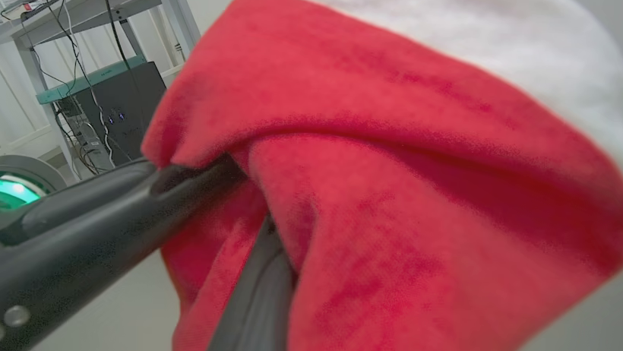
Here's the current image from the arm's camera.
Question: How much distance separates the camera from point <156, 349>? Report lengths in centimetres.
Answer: 82 cm

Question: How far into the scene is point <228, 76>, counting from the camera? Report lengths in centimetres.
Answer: 8 cm

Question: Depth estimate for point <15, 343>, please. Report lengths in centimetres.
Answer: 8 cm

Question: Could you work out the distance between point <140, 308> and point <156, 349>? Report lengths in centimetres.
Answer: 18 cm

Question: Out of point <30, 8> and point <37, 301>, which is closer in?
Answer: point <37, 301>

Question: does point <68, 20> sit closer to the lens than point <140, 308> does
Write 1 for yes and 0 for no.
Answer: 0

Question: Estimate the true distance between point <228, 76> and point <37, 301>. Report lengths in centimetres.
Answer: 6 cm

